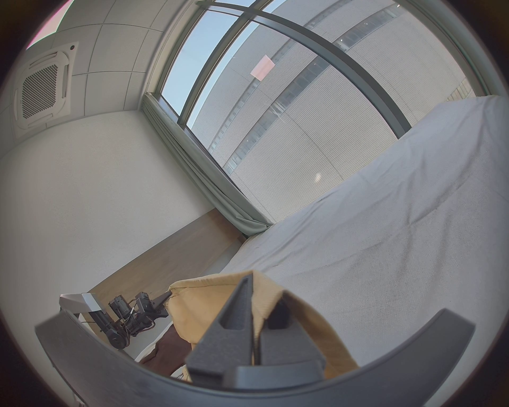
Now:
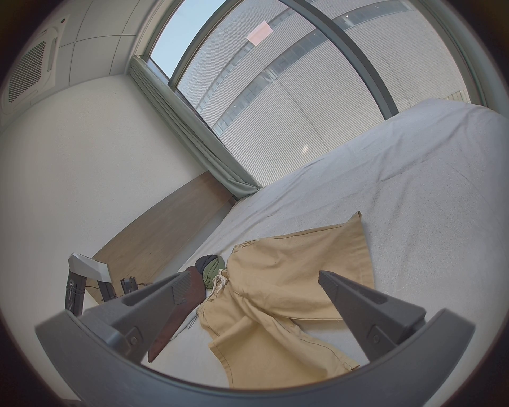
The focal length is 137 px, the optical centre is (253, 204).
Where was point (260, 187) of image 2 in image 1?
[270, 225]
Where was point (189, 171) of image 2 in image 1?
[196, 208]
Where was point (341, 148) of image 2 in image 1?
[356, 177]
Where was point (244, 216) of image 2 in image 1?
[250, 261]
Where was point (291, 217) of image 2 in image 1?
[299, 271]
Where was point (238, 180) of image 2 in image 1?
[247, 218]
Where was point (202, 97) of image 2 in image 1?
[209, 134]
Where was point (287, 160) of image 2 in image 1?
[298, 194]
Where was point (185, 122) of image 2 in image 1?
[193, 158]
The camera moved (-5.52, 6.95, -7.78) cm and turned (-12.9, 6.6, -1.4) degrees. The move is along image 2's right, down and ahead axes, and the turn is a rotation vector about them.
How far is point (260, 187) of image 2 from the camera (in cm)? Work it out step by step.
Match in image 1: (270, 225)
Lens distortion: small
Corrected for the turn = (270, 225) rotated by (12.9, -6.6, 1.4) degrees = (254, 194)
Parallax in y = 194 - 187 = 7 px, too small to triangulate
Depth by eye: about 134.9 cm
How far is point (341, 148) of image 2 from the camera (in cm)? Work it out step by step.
Match in image 1: (356, 177)
Lens distortion: too large to triangulate
Depth by eye: about 76.1 cm
